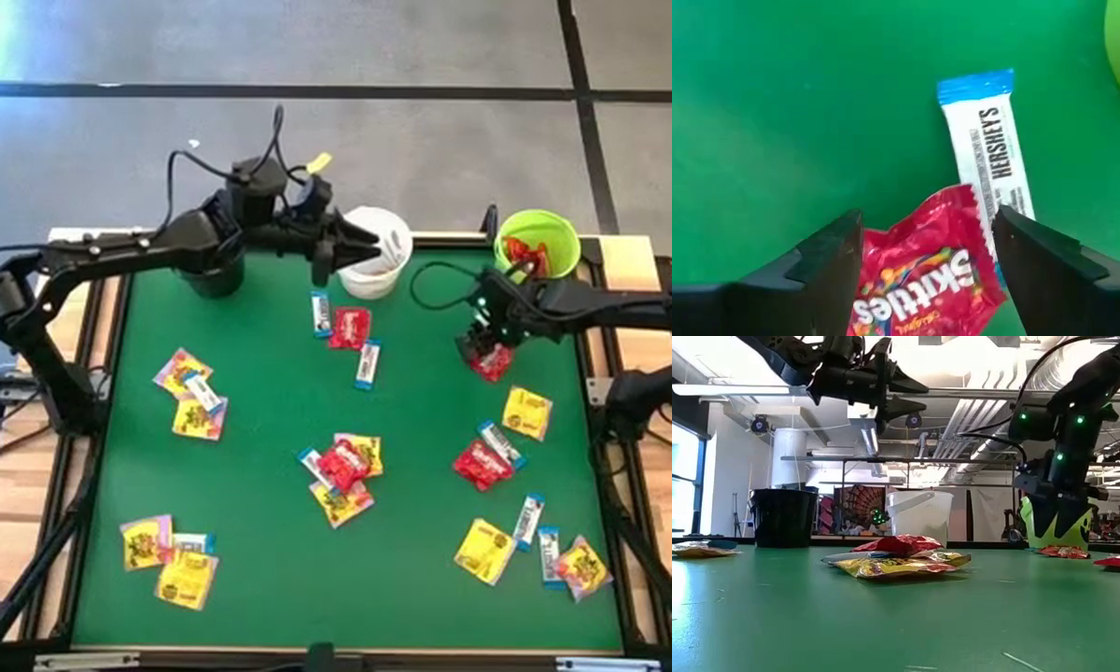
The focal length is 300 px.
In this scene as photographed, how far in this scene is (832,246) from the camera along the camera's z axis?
72mm

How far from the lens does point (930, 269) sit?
5.04 inches

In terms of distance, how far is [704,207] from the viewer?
14.3 centimetres

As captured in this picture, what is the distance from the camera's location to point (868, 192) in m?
0.141

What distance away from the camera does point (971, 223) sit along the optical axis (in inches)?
5.08

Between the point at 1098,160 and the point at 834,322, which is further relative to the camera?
the point at 1098,160

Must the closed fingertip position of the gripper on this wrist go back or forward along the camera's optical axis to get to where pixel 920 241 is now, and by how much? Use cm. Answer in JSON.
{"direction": "forward", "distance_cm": 2.0}

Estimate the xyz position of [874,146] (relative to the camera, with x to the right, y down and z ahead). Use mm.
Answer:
(-10, -10, 141)

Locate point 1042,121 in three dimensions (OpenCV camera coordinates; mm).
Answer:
(68, -22, 140)

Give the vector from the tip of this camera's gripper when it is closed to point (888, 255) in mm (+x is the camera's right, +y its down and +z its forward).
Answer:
(-16, 19, 21)

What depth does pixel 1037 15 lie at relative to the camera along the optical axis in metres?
0.141

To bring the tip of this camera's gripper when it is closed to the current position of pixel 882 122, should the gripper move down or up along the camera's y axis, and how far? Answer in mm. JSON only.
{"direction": "up", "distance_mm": 40}

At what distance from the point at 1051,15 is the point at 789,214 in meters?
0.155

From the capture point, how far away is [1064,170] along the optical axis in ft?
0.457

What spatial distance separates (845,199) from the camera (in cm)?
14.1

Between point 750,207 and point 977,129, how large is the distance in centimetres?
11.0

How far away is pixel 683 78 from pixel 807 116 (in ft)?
0.203

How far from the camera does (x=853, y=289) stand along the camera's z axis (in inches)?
3.57

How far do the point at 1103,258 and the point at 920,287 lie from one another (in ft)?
0.253

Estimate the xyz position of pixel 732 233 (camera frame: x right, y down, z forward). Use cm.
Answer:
(-7.6, 3.1, 14.2)

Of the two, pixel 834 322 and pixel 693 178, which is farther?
pixel 693 178

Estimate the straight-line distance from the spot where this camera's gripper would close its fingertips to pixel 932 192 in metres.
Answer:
0.032

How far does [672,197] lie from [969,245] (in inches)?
5.46

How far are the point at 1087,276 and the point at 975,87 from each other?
95mm
